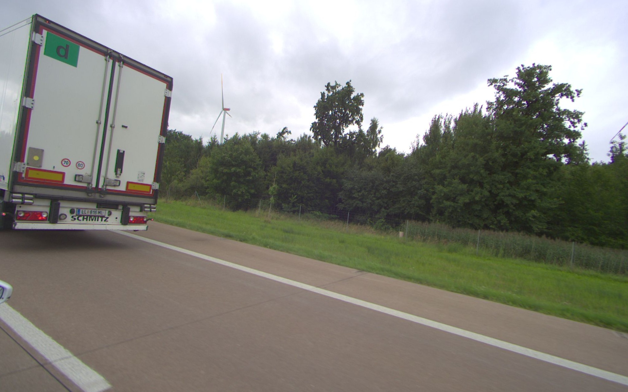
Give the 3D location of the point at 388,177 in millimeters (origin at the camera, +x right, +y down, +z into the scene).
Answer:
(8383, -2963, 36879)

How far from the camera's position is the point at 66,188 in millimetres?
5047

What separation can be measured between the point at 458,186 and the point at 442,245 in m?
9.54

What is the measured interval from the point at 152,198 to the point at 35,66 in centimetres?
266

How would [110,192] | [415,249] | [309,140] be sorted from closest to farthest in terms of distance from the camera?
[110,192]
[415,249]
[309,140]

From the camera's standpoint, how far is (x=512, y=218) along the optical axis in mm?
29611

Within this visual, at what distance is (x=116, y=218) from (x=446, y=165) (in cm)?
3350

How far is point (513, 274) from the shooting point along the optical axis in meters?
14.8

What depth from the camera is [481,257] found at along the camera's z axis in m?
21.7

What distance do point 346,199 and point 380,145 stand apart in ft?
52.7

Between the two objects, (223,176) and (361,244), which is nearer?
(361,244)

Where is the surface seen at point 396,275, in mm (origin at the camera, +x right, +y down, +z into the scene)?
(2145, 1794, 8481)

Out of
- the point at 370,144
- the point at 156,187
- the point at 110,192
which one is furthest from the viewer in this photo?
the point at 370,144

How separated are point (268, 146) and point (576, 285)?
58564mm

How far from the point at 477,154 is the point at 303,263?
93.6 ft

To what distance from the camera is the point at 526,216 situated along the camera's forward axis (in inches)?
1148

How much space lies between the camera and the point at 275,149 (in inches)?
2714

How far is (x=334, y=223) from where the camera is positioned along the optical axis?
36.2 m

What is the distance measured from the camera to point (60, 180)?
4.96 meters

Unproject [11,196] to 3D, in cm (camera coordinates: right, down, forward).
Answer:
(-496, -13, 526)

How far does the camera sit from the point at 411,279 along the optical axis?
8312 mm

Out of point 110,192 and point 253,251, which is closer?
point 110,192

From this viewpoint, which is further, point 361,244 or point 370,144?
point 370,144
